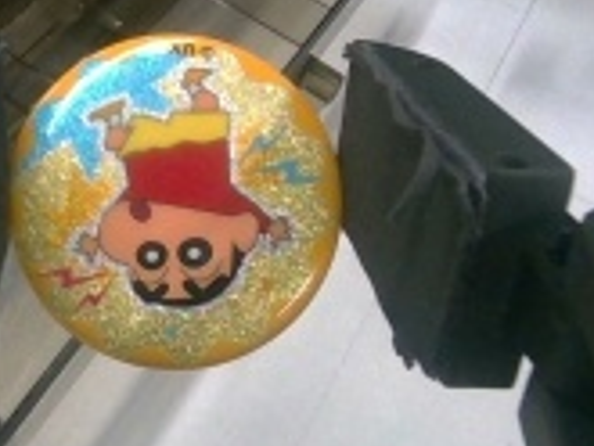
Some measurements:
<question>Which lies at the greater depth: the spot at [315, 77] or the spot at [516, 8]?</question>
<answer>The spot at [516, 8].</answer>
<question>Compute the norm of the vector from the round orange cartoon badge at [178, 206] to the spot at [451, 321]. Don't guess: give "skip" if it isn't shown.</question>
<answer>3 cm.</answer>
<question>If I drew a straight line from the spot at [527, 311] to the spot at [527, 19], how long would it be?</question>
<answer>26 cm.</answer>
